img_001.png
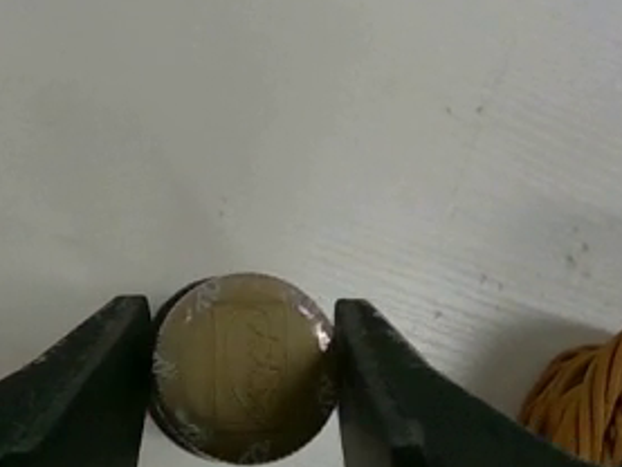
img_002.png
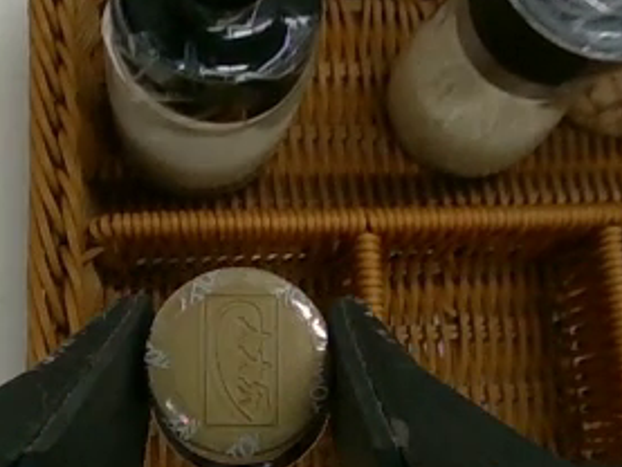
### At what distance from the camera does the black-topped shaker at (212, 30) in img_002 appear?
Its depth is about 0.224 m.

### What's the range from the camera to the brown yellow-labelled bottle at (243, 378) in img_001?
Approximately 0.129 m.

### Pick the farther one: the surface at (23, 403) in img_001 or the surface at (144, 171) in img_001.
The surface at (144, 171) in img_001 is farther.

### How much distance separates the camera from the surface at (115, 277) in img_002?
Estimated at 0.311 m.

